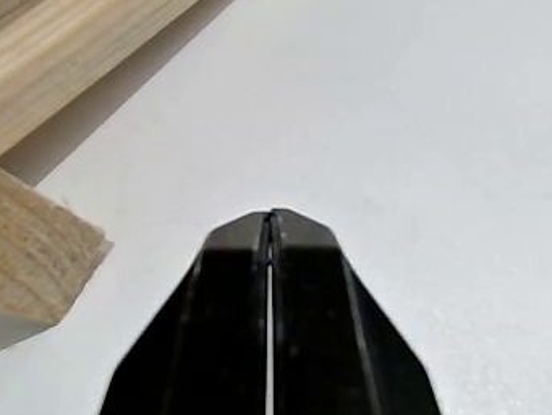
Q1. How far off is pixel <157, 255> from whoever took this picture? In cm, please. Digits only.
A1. 12.1

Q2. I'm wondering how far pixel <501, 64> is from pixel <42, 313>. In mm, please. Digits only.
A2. 135

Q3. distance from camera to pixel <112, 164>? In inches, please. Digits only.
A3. 5.3

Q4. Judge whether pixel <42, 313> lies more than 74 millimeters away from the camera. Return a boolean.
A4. True

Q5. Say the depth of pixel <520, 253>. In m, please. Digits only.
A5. 0.110

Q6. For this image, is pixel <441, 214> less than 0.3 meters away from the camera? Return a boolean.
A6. True

